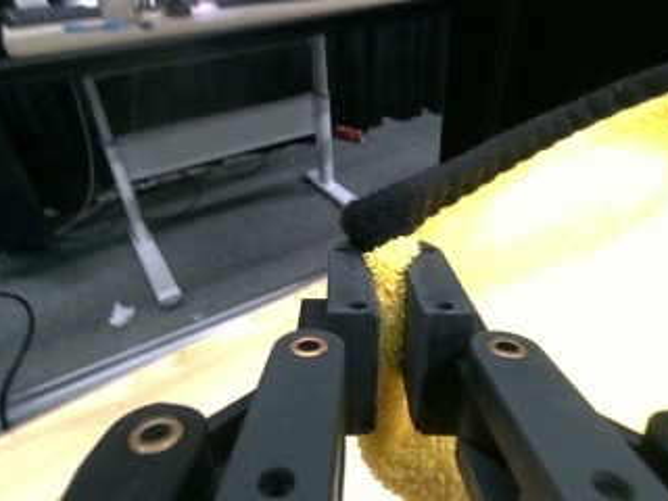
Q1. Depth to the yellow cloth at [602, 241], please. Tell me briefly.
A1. 14cm.

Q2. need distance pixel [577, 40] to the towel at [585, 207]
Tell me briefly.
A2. Around 119cm.

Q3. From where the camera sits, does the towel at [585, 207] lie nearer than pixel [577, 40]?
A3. yes

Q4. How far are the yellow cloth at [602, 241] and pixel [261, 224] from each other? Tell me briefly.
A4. That's roughly 154cm.

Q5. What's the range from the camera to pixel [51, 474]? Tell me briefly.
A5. About 30cm.

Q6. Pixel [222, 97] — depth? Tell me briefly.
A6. 179cm or so.

